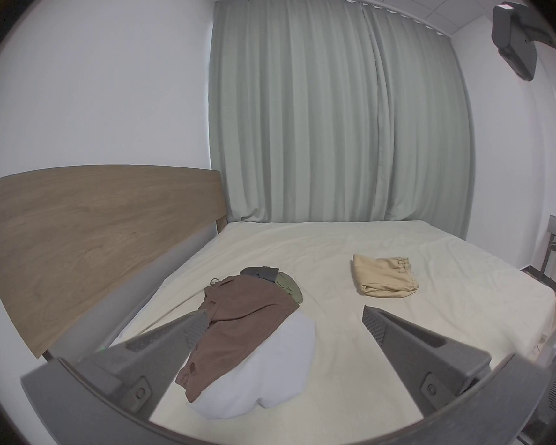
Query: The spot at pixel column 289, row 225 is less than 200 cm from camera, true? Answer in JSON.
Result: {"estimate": true}
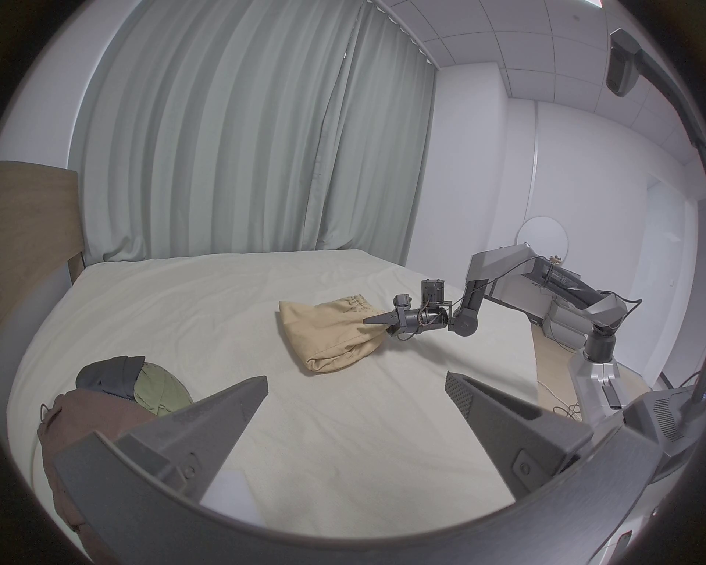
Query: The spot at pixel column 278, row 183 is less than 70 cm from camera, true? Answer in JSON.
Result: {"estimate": false}
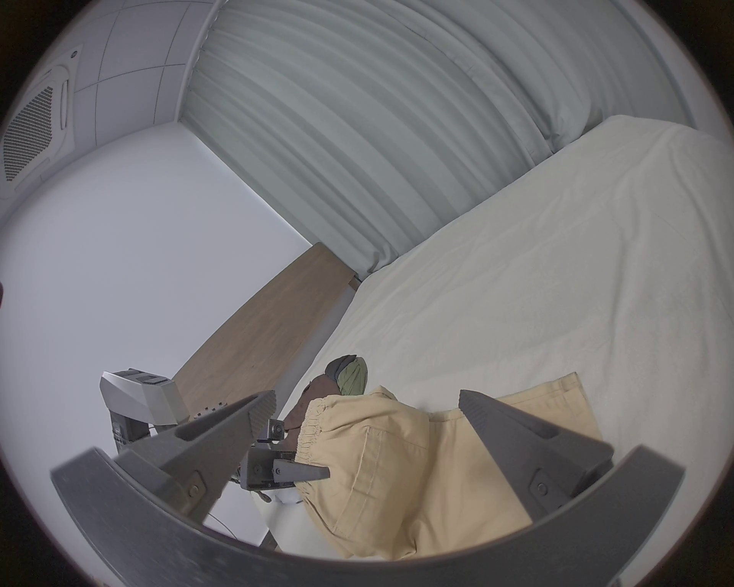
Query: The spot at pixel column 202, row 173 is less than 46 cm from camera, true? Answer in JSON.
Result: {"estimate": false}
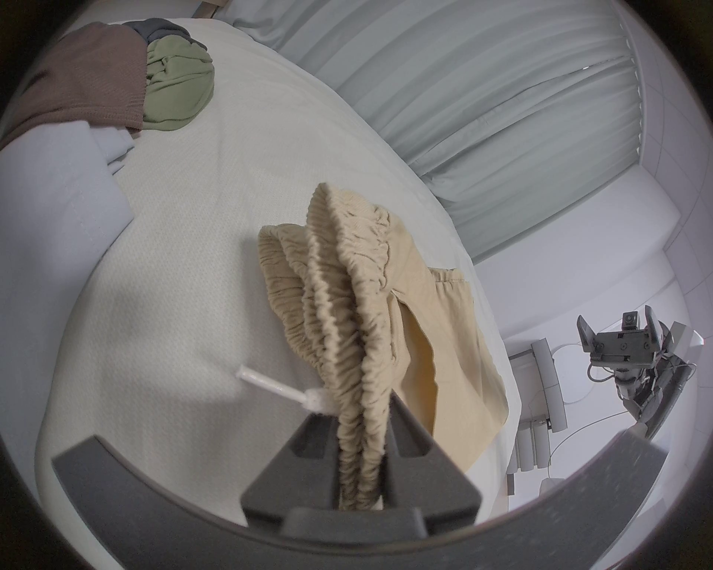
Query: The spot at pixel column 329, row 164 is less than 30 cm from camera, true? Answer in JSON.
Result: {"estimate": true}
